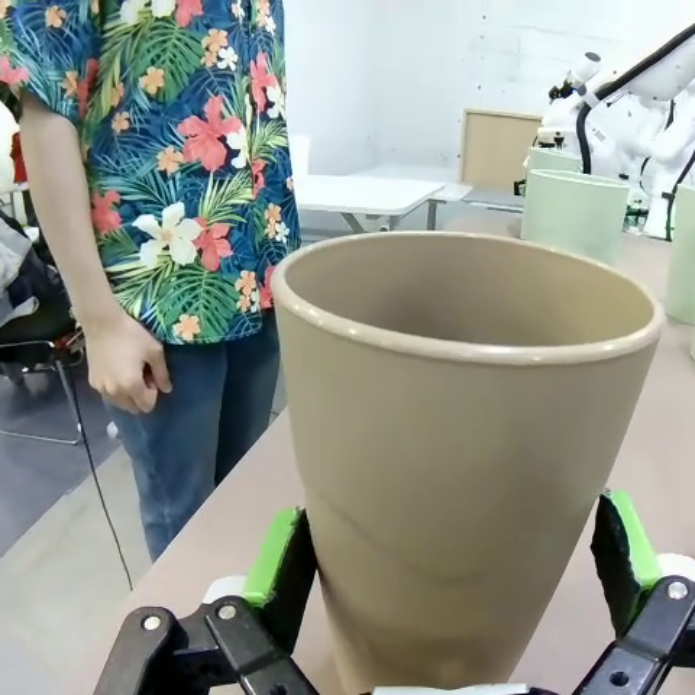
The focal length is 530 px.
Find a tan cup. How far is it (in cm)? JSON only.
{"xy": [466, 369], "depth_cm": 7.0}
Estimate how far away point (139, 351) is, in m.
0.543
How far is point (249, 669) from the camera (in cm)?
7.2
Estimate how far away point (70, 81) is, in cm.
41.0
